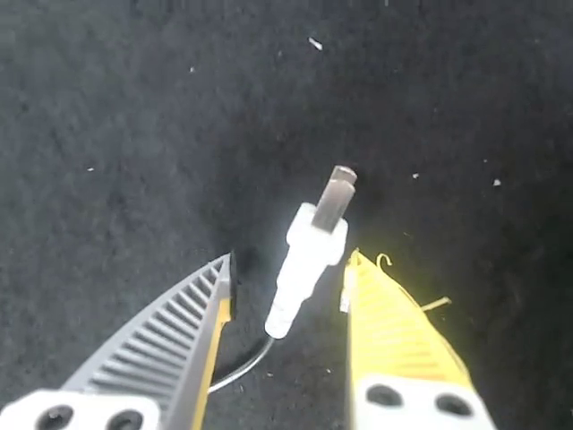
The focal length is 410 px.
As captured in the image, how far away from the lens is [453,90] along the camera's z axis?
4.25 inches

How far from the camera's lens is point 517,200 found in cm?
11.4

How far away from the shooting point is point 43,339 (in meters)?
0.130

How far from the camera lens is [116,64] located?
0.111m

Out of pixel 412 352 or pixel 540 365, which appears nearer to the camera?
pixel 412 352

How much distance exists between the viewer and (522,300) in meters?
0.120

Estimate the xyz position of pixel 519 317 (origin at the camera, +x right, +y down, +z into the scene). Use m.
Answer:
(0.072, 0.032, 0.121)

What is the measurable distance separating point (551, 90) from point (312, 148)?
6.4 cm

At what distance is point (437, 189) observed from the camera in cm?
11.4

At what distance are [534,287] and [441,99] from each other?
0.061 meters

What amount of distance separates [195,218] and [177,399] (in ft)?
0.176

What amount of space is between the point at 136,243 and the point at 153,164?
2.4 cm

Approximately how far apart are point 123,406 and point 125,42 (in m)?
0.089

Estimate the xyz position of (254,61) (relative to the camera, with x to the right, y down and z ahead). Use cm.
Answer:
(-0.6, -3.9, 10.9)

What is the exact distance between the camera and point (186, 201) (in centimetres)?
11.8

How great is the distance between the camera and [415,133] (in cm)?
11.1

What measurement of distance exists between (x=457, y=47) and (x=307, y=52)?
0.038 meters

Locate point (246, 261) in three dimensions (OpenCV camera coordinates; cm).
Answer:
(-0.9, 1.6, 12.2)

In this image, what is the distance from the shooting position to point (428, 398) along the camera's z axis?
75 mm

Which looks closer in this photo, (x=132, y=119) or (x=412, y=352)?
(x=412, y=352)

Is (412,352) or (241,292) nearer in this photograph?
(412,352)
